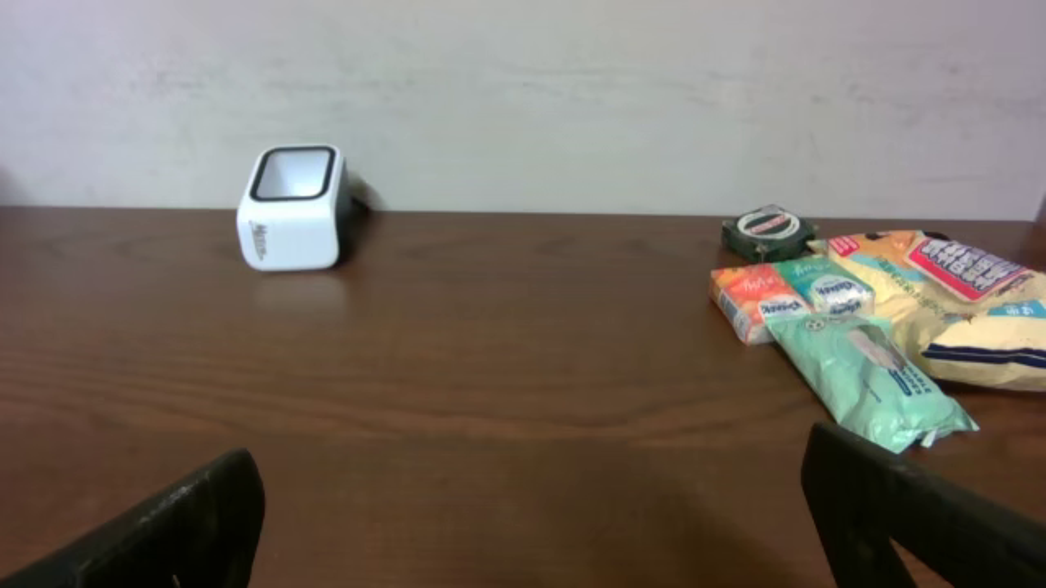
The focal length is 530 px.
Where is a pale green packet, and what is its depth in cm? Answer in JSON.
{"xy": [885, 400], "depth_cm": 30.2}
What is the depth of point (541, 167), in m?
0.58
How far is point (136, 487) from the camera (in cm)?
29.3
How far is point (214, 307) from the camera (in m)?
0.45
